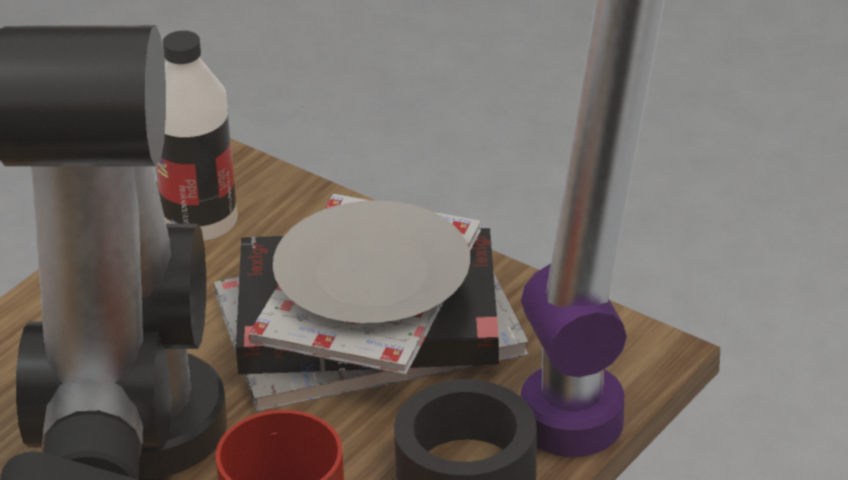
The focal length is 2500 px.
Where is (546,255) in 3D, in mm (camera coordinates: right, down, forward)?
(153, 19, 3120)

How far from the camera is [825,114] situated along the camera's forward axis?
10.969ft

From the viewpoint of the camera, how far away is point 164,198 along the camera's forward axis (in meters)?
2.077

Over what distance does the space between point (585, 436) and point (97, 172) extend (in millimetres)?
445

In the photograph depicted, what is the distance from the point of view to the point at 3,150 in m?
1.594

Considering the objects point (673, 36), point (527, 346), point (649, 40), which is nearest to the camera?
point (649, 40)

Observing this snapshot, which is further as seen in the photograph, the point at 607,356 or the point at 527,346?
the point at 527,346

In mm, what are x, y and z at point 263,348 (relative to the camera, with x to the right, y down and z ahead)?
(-123, 83, 1916)

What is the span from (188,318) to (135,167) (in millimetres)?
164

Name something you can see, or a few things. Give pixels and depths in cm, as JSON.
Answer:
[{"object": "bottle", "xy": [195, 142], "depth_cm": 202.8}]

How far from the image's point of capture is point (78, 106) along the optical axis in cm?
157.3

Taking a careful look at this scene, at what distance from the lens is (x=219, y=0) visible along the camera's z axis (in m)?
3.611

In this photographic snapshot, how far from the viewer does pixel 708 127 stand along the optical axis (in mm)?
3327

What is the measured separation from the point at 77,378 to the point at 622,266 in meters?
1.429

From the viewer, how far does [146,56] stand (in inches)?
62.08

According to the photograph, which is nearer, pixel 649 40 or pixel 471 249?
pixel 649 40

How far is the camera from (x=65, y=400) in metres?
1.751

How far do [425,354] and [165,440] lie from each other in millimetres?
224
